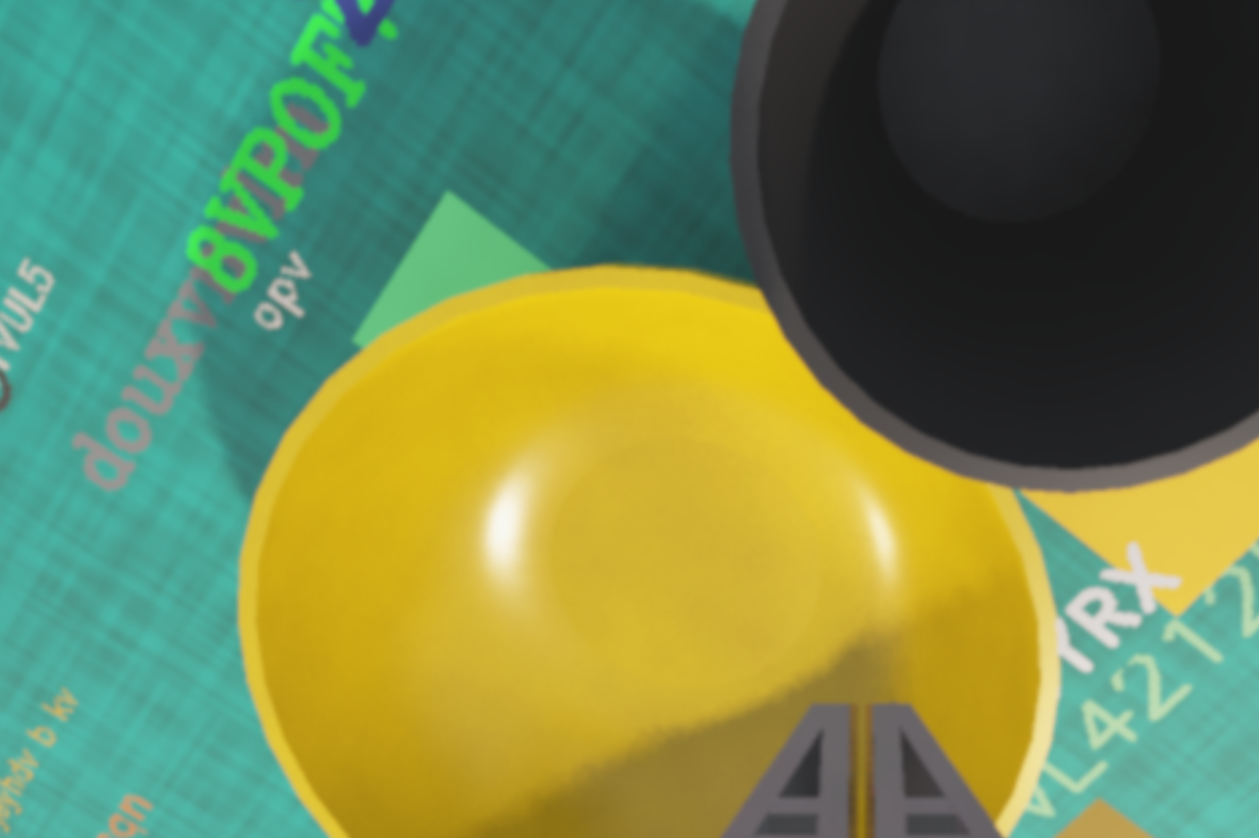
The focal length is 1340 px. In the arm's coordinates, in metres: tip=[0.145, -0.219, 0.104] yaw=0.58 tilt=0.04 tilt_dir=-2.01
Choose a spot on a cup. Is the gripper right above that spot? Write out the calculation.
Cup: at (1091, 194)
Going straight down, the gripper lands at: (879, 390)
Error right in the picture ≈ 0.037 m
Error up in the picture ≈ 0.029 m
Picture right, in the arm's axes = (cos(yaw), sin(yaw)) = (cos(0.58), sin(0.58)) = (0.836, 0.548)
Picture up, in the arm's axes = (-sin(yaw), cos(yaw)) = (-0.548, 0.836)
Move = error right × picture right + error up × picture up = 0.037 × (0.836, 0.548) + 0.029 × (-0.548, 0.836) = (0.015, 0.045) m
Target = tip + move = (0.145, -0.219) + (0.015, 0.045) = (0.160, -0.174) m
Length of the move = √(0.015² + 0.045²) = 0.047 m
Lined up (within 0.02 m)? 0.047 ≥ 0.02, so no
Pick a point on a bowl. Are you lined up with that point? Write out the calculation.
Bowl: at (610, 605)
Going straight down, the gripper lands at: (879, 390)
Error right in the picture ≈ -0.056 m
Error up in the picture ≈ -0.053 m
Picture right, in the arm's axes = (cos(yaw), sin(yaw)) = (cos(0.58), sin(0.58)) = (0.836, 0.548)
Picture up, in the arm's axes = (-sin(yaw), cos(yaw)) = (-0.548, 0.836)
Move = error right × picture right + error up × picture up = -0.056 × (0.836, 0.548) + (-0.053) × (-0.548, 0.836) = (-0.018, -0.075) m
Target = tip + move = (0.145, -0.219) + (-0.018, -0.075) = (0.127, -0.294) m
Length of the move = √((-0.018)² + (-0.075)²) = 0.077 m
Lined up (within 0.02 m)? 0.077 ≥ 0.02, so no
